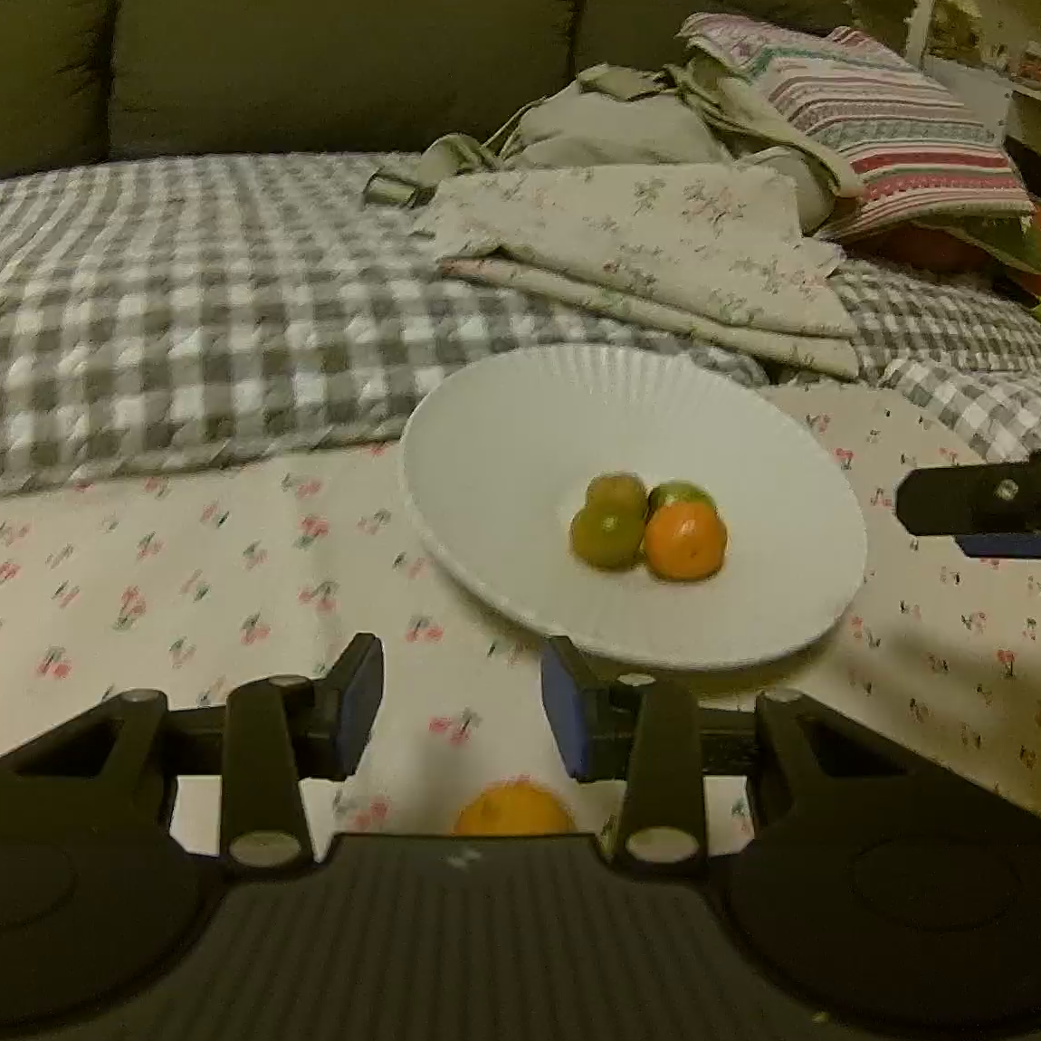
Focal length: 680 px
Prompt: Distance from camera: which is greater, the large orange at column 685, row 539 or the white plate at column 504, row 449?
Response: I think the white plate.

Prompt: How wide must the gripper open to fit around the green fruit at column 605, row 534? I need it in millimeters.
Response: Probably around 30 mm.

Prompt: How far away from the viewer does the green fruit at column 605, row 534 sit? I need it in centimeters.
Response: Depth: 27.6 cm.

